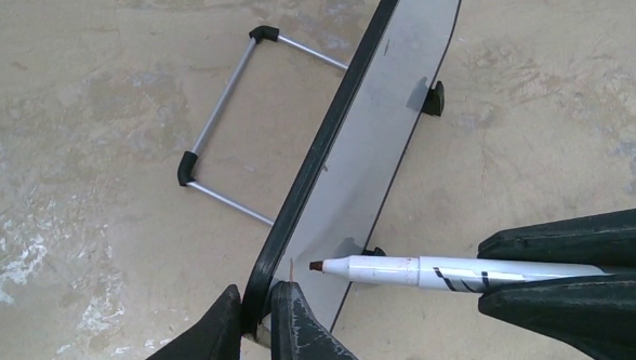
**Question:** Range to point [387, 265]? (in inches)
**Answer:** I'd estimate 5.5 inches.

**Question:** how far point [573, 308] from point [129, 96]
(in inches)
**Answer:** roughly 13.3 inches

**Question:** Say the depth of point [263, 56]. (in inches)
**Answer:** I'd estimate 15.6 inches.

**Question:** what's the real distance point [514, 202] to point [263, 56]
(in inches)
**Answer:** 9.7 inches

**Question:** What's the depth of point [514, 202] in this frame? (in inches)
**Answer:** Somewhere near 15.9 inches.

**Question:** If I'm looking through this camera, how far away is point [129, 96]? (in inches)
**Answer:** Estimated at 14.2 inches.

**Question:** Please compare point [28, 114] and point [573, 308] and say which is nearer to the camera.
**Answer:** Point [573, 308], by the look of it.

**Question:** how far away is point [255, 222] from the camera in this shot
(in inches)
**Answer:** Depth: 13.8 inches.

